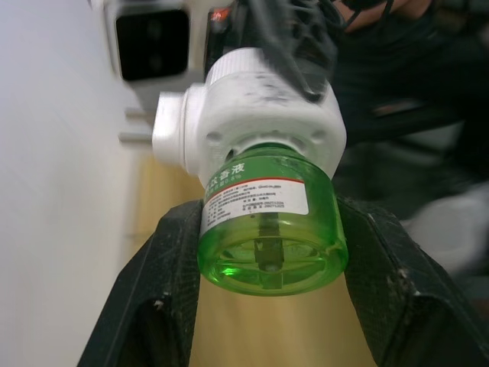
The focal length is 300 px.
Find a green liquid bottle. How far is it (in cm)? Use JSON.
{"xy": [272, 237], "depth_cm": 7.0}
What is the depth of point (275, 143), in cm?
9.6
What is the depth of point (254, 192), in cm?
7.5
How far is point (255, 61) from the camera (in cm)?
10.3
